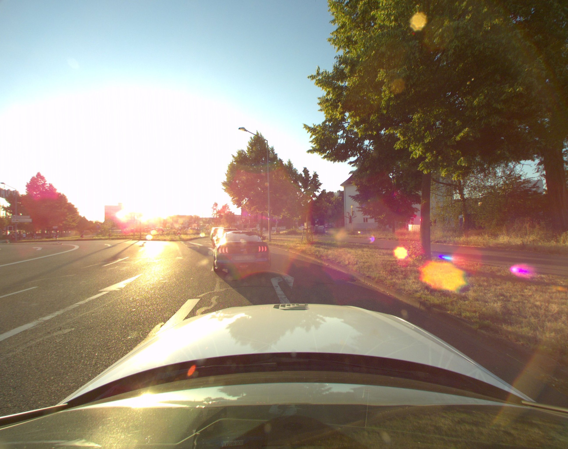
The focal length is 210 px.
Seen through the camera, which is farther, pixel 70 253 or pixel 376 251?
pixel 70 253

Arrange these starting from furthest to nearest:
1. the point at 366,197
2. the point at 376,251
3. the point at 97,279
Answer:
the point at 366,197, the point at 376,251, the point at 97,279

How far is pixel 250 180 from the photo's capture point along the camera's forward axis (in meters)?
21.2

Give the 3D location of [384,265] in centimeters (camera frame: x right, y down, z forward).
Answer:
(333, 144, 731)

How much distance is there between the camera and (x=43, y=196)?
47496 millimetres

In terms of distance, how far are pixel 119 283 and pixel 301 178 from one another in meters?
12.0

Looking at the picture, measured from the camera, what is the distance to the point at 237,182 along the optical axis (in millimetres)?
22357

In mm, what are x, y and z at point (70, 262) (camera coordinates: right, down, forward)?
(-10168, 1834, 9948)

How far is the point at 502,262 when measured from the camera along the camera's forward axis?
7527mm

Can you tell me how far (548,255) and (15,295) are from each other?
55.2 feet

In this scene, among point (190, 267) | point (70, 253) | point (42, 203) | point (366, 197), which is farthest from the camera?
point (42, 203)

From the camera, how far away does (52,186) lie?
50563 mm

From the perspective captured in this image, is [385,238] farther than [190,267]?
Yes

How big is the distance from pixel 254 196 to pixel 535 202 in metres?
24.1

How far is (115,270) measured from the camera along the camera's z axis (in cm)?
796

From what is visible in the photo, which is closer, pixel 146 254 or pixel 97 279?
pixel 97 279

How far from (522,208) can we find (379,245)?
15006 mm

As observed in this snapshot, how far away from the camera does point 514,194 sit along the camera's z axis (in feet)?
59.5

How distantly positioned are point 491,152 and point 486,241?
9.45 metres

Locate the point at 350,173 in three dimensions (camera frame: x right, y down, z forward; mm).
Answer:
(2658, -2114, 9107)

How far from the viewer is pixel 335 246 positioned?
14569 mm

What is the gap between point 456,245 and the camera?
1222cm

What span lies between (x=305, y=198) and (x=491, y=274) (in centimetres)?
1143
